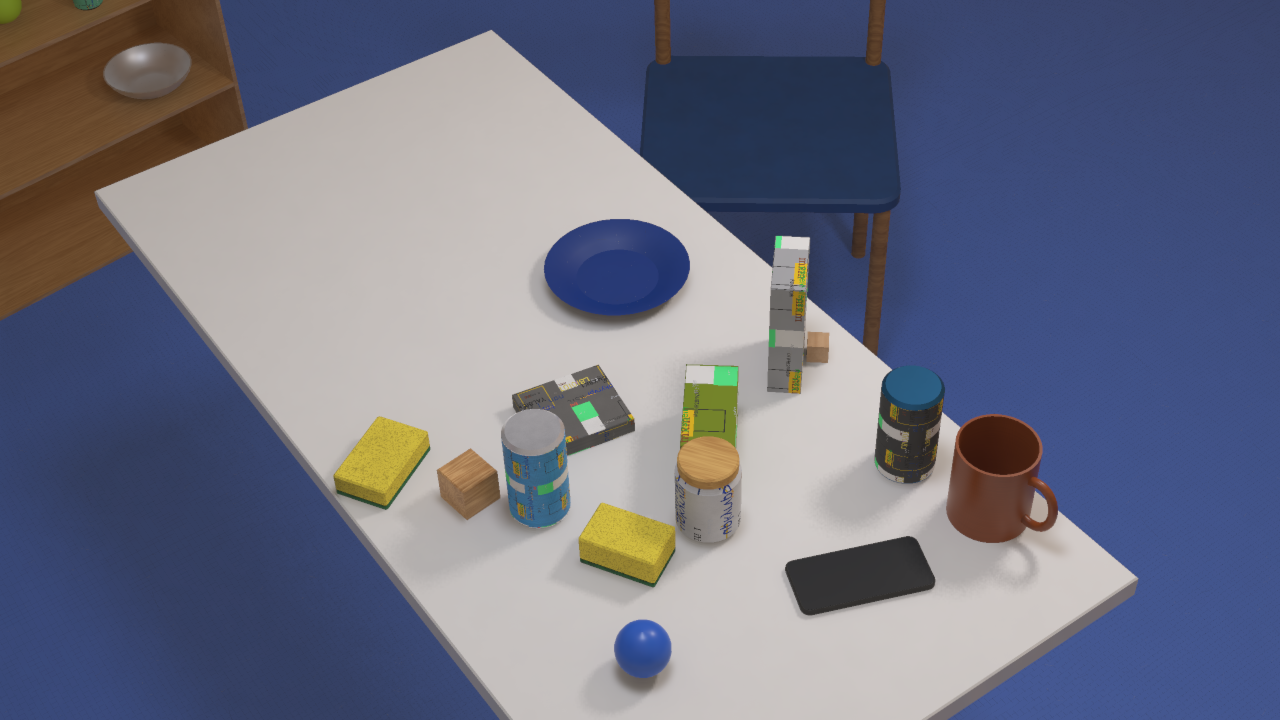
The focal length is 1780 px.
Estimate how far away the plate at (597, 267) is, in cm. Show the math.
Real span ≈ 17.7 cm
Opposite edges: (544, 267), (689, 267)
Span in pixels = 689 - 544 = 145 px
Distance = focal length · real span / span in pixels = 1780 · 17.7 / 145 = 217.3 cm
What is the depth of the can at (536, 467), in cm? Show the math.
Real span ≈ 6.5 cm
Opposite edges: (505, 471), (567, 465)
Span in pixels = √((567 - 505)² + (471 - 465)²) = 62 px
Distance = focal length · real span / span in pixels = 1780 · 6.5 / 62 = 186.6 cm
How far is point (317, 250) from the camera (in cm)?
222.9
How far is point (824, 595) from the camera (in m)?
1.81
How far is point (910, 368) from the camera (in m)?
1.88
